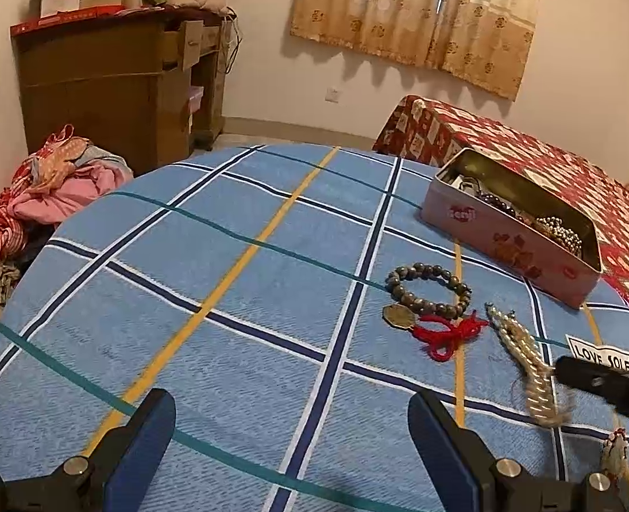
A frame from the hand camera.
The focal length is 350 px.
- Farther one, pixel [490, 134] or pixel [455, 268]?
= pixel [490, 134]
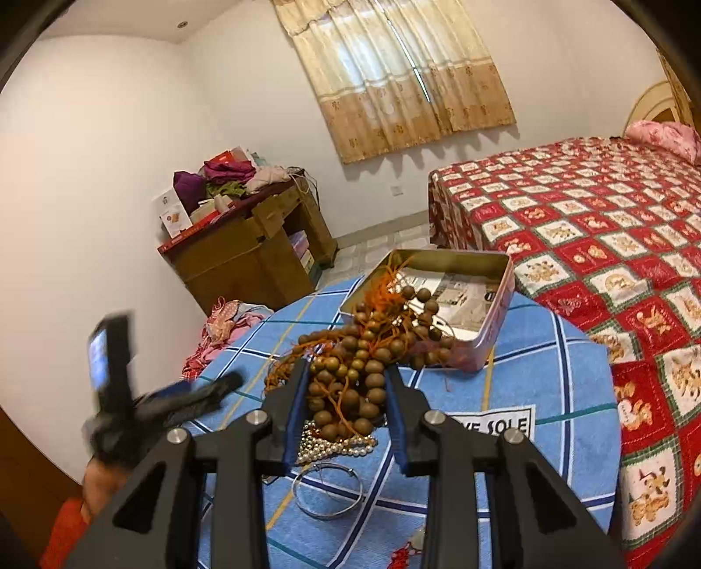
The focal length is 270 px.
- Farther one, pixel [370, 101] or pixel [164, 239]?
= pixel [370, 101]
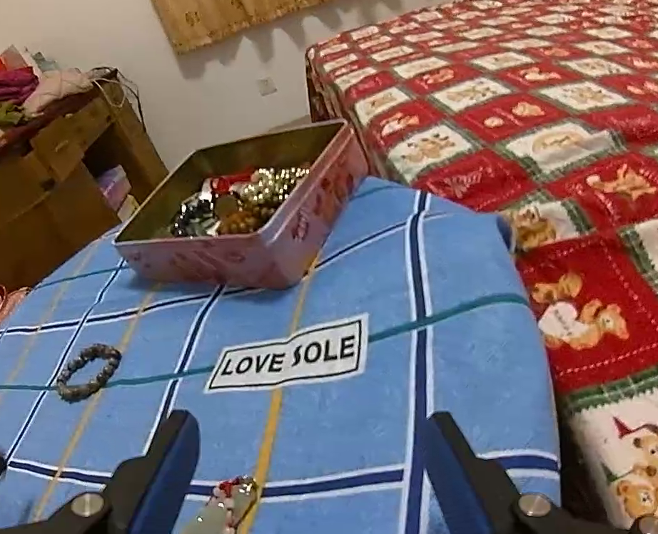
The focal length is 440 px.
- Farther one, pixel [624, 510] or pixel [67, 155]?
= pixel [67, 155]
